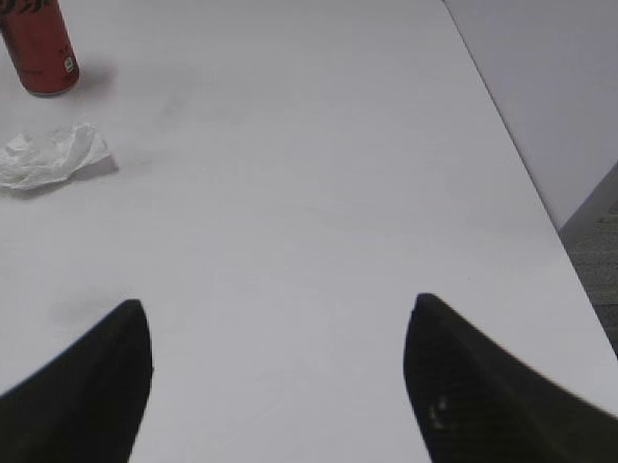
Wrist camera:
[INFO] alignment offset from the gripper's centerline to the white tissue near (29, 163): left by 21 centimeters; down by 6 centimeters
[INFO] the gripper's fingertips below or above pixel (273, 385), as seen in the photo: above
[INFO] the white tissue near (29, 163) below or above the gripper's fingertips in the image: above
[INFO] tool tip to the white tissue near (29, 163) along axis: 33 centimeters
